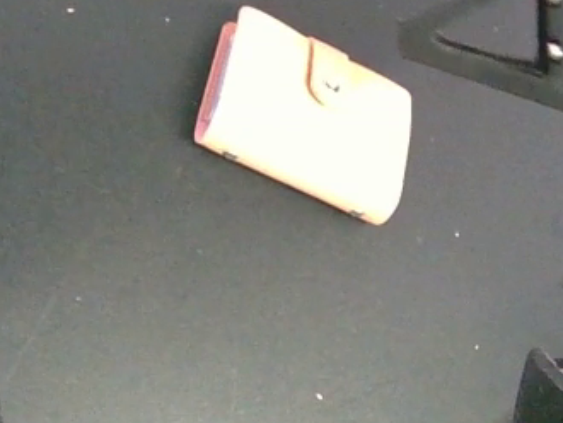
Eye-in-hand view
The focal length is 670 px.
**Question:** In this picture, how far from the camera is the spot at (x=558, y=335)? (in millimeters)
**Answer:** about 404mm

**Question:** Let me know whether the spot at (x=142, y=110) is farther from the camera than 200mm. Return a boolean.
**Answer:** true

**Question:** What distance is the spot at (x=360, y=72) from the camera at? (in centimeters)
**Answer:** about 33.7cm

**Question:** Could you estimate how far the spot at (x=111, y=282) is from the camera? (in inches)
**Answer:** about 10.4in

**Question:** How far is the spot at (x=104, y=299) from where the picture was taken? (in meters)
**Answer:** about 0.260m

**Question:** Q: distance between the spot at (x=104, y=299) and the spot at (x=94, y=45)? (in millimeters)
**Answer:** about 110mm

